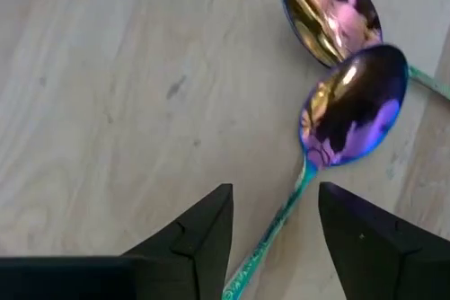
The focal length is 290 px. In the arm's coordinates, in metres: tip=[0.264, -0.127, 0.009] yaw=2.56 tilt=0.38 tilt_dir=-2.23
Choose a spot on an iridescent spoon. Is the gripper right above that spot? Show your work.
Iridescent spoon: pixel (351, 107)
Where the gripper would land: (268, 186)
Gap right in the image ≈ 0.030 m
Gap up in the image ≈ 0.031 m
Image right, in the arm's axes = (cos(yaw), sin(yaw)) = (cos(2.56), sin(2.56)) = (-0.836, 0.549)
Image up, in the arm's axes = (-sin(yaw), cos(yaw)) = (-0.549, -0.836)
Move = gap right · image right + gap up · image up = 0.030 · (-0.836, 0.549) + 0.031 · (-0.549, -0.836) = (-0.042, -0.009) m
New position = tip + move = (0.264, -0.127) + (-0.042, -0.009) = (0.222, -0.136) m
Length of the move = √((-0.042)² + (-0.009)²) = 0.043 m
Lined up (within 0.02 m)? 0.043 ≥ 0.02, so no
